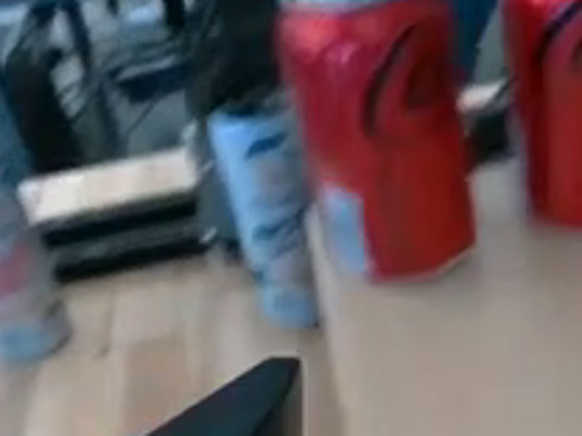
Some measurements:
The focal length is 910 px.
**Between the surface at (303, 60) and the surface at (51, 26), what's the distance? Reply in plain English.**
The distance is about 259.1cm.

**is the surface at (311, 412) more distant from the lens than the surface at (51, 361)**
No.

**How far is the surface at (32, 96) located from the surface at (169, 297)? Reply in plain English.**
Best guess: 151.9cm.

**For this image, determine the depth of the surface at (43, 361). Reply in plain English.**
Roughly 63.7cm.

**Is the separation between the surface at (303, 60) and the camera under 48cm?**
Yes.

